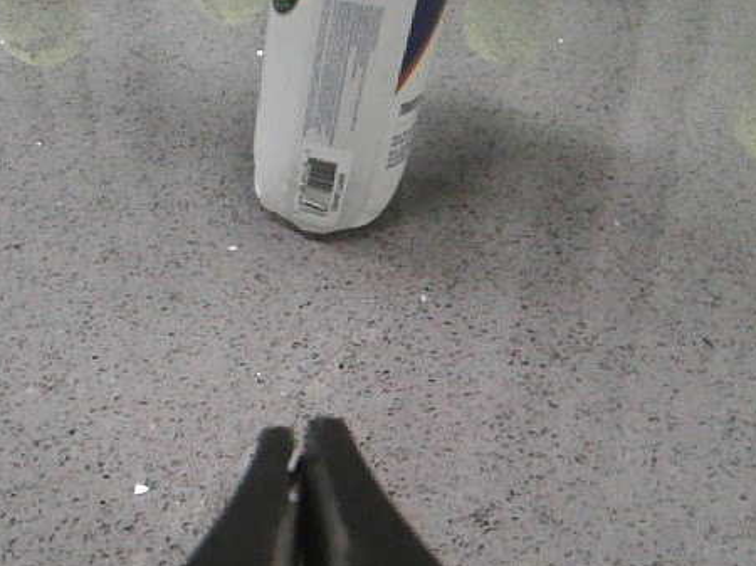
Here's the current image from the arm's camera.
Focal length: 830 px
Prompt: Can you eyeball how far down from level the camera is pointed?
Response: 43°.

